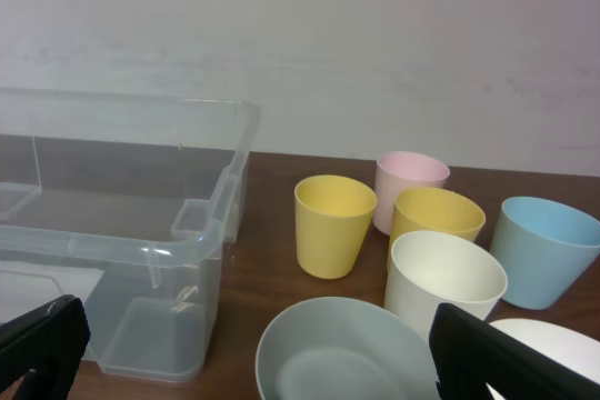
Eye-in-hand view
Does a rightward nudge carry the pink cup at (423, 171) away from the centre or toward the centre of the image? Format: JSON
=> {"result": "away from the centre"}
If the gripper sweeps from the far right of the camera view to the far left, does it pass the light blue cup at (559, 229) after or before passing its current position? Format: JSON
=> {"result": "before"}
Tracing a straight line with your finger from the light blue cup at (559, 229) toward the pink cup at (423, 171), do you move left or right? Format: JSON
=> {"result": "left"}
